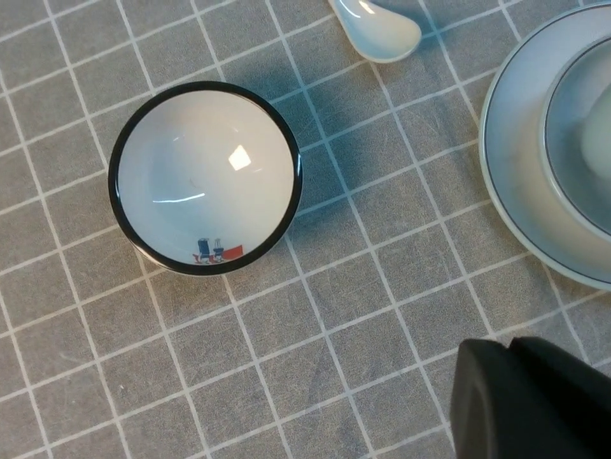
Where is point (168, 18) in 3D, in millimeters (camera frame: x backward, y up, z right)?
(-396, 145, -94)

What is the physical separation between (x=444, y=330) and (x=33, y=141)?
0.300m

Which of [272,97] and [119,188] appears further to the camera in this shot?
[272,97]

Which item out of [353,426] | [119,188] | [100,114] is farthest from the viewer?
[100,114]

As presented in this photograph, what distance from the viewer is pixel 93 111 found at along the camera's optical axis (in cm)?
38.9

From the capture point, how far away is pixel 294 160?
1.078 ft

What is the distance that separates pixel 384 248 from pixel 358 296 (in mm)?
35

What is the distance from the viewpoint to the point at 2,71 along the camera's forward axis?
0.393m

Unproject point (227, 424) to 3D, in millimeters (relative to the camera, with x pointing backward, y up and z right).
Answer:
(-360, -123, -49)

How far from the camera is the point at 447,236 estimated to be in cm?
37.4

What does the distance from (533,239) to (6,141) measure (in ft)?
1.150

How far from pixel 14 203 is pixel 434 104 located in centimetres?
28.8

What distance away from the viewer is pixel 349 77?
1.274ft

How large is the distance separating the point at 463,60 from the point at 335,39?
0.281 ft

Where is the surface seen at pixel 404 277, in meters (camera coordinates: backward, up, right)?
(-0.371, -0.031, 0.063)

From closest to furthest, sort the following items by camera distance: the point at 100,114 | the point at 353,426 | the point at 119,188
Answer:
the point at 119,188, the point at 353,426, the point at 100,114

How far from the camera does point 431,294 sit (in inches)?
14.56

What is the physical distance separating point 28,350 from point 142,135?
0.162 meters

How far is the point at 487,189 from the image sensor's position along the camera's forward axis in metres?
0.377

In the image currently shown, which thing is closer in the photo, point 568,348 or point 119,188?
point 119,188

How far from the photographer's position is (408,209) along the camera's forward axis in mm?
377

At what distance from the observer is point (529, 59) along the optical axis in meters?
0.372

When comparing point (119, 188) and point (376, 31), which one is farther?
point (376, 31)
